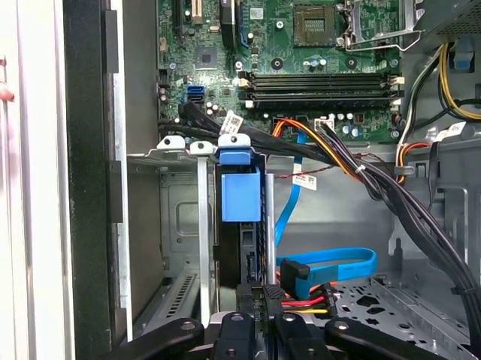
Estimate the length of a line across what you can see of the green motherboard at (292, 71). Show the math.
Actual size ≈ 24.3 cm
Edge pixels: (158, 71), (400, 71)
Apparent size = 400 - 158 = 242 px
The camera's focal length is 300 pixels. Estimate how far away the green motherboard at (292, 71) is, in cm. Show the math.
Distance from the camera = focal length * actual size / apparent size = 300 * 24.3 / 242 = 30.1 cm
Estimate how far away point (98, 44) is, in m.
0.144
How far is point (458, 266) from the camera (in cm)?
19.2
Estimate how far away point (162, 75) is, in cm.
29.4
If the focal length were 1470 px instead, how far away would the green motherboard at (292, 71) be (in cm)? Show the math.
Distance from the camera = focal length * actual size / apparent size = 1470 * 24.3 / 242 = 147.6 cm
